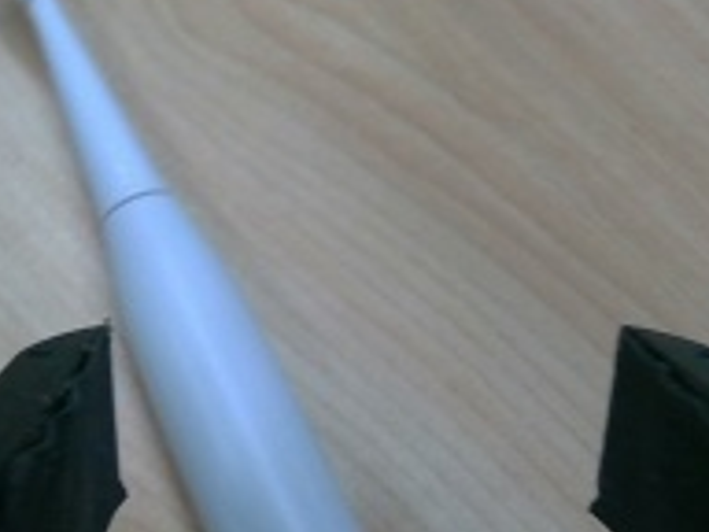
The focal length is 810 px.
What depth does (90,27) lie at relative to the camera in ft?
0.62

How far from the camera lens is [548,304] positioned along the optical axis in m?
0.18

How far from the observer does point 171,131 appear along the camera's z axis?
0.592ft

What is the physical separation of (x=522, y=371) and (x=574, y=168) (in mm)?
54

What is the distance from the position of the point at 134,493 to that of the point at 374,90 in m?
0.11

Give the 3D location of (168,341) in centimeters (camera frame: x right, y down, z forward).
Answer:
(-3.4, 1.4, 14.4)

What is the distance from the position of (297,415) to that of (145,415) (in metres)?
0.03

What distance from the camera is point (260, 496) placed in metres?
0.13

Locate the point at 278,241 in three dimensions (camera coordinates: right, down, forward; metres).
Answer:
(-0.017, -0.005, 0.174)

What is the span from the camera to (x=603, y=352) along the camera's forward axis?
0.586ft

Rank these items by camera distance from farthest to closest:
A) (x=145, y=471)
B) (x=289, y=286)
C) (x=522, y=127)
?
(x=522, y=127), (x=289, y=286), (x=145, y=471)

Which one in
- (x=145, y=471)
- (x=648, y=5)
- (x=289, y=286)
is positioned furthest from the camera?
(x=648, y=5)

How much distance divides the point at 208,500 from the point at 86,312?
1.94 inches

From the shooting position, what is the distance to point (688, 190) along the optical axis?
0.20m

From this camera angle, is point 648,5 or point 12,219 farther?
point 648,5

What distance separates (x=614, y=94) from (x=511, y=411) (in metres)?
0.09

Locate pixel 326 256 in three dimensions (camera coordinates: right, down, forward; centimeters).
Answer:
(-0.6, -0.2, 17.5)

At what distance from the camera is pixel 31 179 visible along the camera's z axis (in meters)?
0.17

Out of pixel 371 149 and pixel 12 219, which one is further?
pixel 371 149

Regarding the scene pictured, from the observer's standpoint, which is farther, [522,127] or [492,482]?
[522,127]

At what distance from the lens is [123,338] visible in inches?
6.24

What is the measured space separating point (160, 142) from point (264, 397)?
70mm

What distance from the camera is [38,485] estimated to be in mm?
69
